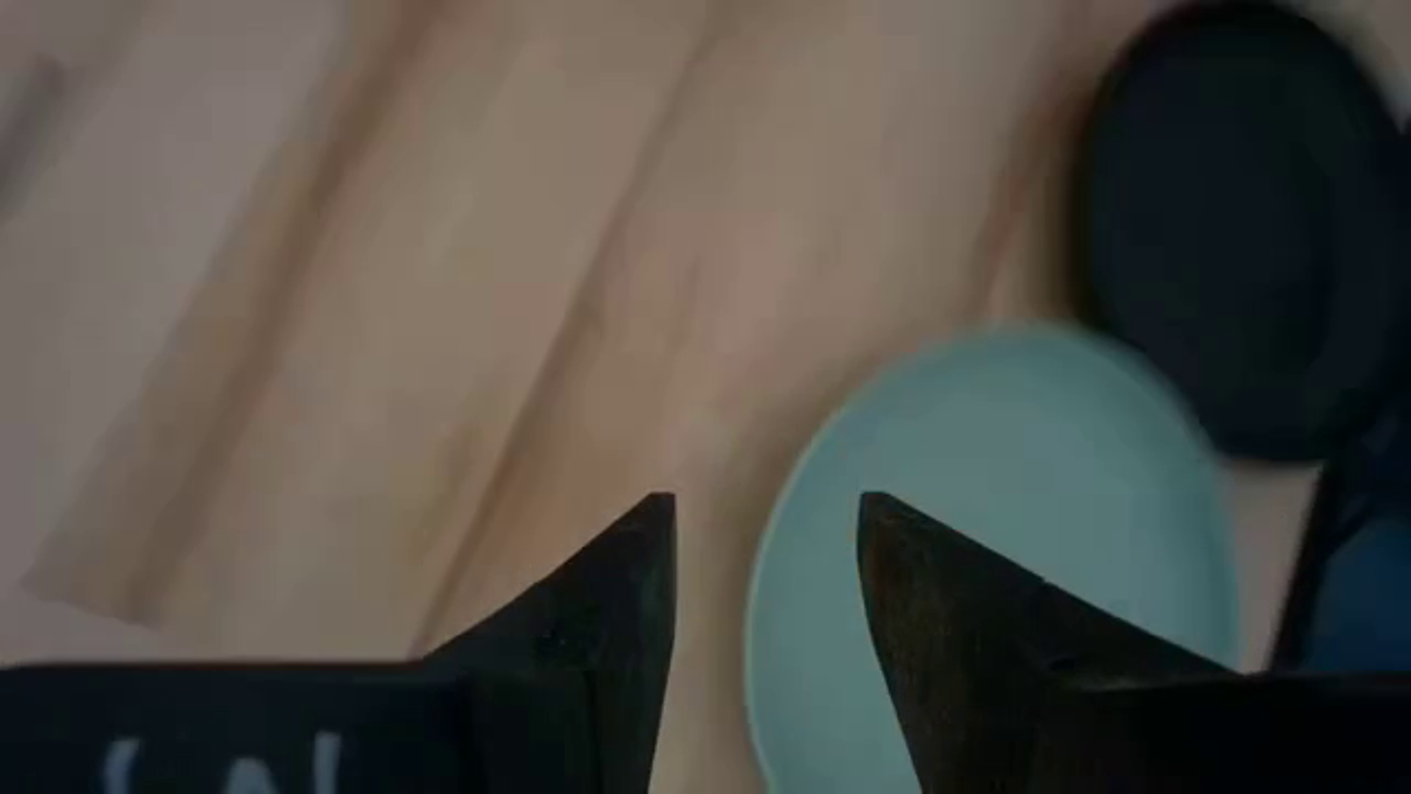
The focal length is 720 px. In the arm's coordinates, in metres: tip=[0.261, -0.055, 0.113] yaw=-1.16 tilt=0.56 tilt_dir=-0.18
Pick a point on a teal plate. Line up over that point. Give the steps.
Teal plate: pixel (1021, 431)
Going straight down, the gripper lands at: (611, 505)
Error right in the picture ≈ 0.165 m
Error up in the picture ≈ 0.028 m
Picture right, in the arm's axes = (cos(yaw), sin(yaw)) = (cos(-1.16), sin(-1.16)) = (0.399, -0.917)
Picture up, in the arm's axes = (-sin(yaw), cos(yaw)) = (0.917, 0.399)
Move = error right × picture right + error up × picture up = 0.165 × (0.399, -0.917) + 0.028 × (0.917, 0.399) = (0.092, -0.140) m
Goal = tip + move = (0.261, -0.055) + (0.092, -0.140) = (0.353, -0.195) m
Distance to move = √(0.092² + (-0.140)²) = 0.168 m
Lined up before moving (within 0.02 m)? 0.168 ≥ 0.02, so no
